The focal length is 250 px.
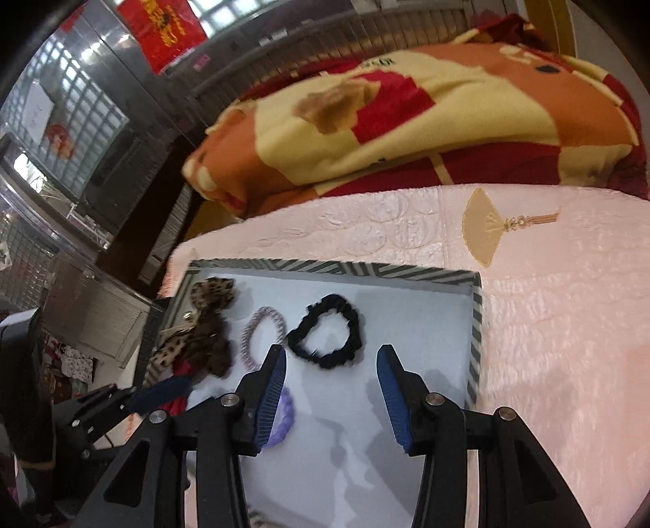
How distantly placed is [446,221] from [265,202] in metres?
0.220

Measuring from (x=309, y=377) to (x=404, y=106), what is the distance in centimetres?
26.0

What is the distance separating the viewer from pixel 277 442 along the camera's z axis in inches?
7.11

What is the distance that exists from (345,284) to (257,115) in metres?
0.243

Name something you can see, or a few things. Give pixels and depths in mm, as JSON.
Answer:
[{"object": "black scrunchie", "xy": [325, 332], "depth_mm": 214}]

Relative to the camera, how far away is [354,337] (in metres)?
0.190

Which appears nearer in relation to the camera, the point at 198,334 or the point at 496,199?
the point at 496,199

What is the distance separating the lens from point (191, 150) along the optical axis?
1.701 feet

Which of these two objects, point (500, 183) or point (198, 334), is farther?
point (198, 334)

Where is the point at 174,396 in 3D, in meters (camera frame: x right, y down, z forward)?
(-0.125, 0.089, 0.162)

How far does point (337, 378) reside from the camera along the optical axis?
0.191 metres

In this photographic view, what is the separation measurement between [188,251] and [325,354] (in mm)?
278

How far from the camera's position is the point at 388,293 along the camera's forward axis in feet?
0.675

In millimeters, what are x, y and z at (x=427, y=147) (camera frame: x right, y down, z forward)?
(91, -128, 190)

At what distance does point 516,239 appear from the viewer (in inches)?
6.85

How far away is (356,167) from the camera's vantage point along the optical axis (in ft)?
0.747

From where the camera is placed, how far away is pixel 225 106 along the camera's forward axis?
0.428 m

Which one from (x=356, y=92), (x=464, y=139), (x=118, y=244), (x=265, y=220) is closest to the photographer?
(x=464, y=139)
